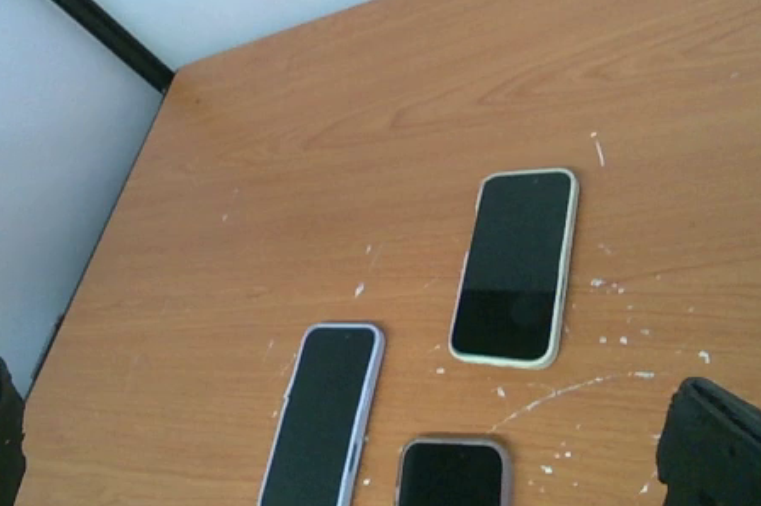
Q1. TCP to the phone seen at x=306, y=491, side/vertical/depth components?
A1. left 2.4 centimeters, then down 34.4 centimeters, then forward 23.7 centimeters

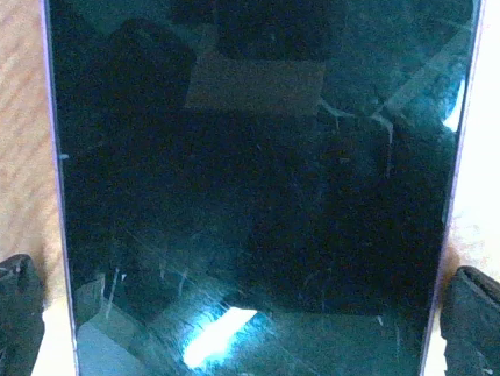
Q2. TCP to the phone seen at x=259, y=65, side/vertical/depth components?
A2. right 0.2 centimeters, then up 4.7 centimeters, then forward 0.2 centimeters

